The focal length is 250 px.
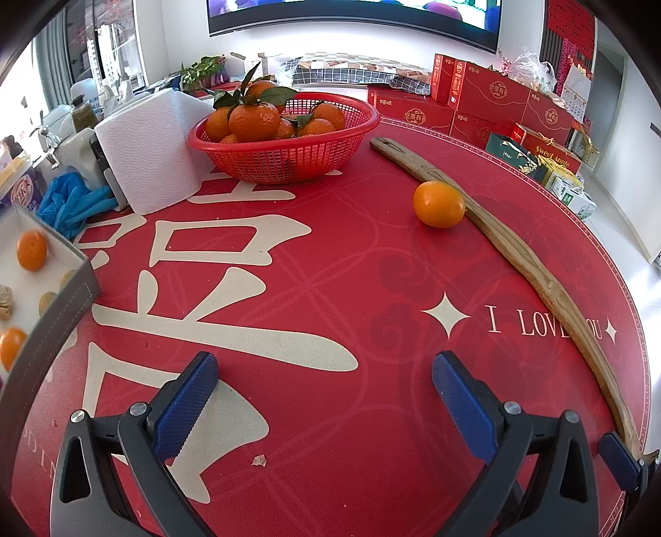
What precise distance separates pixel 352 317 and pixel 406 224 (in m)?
0.084

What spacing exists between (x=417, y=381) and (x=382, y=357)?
0.82 inches

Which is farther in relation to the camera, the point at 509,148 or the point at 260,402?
the point at 509,148

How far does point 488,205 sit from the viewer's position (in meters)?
0.190

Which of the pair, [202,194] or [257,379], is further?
[202,194]

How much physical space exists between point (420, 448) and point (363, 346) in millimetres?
57

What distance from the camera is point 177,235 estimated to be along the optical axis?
166 mm

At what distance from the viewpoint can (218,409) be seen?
99 millimetres

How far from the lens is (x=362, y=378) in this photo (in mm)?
109

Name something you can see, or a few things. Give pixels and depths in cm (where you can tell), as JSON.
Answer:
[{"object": "grey-rimmed white box", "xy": [54, 298]}, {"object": "loose orange", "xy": [439, 203], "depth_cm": 14.7}, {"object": "crumb", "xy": [259, 459], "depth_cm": 8.7}, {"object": "long wooden back scratcher", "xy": [533, 273], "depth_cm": 13.4}, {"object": "white paper towel roll", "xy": [153, 149], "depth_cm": 14.6}, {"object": "blue plastic glove", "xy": [70, 203]}]

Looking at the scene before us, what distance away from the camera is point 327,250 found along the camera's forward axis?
15.4 cm

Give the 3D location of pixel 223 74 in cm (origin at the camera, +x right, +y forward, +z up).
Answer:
(-70.0, 121.2, 144.4)

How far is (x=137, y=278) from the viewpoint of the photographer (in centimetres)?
14.3

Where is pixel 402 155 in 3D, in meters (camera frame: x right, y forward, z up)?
(0.076, 0.217, 0.123)

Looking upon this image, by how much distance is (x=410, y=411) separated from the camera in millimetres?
99

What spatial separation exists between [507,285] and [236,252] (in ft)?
0.595

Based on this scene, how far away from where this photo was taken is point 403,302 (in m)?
0.133

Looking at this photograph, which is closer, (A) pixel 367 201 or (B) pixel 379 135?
(A) pixel 367 201
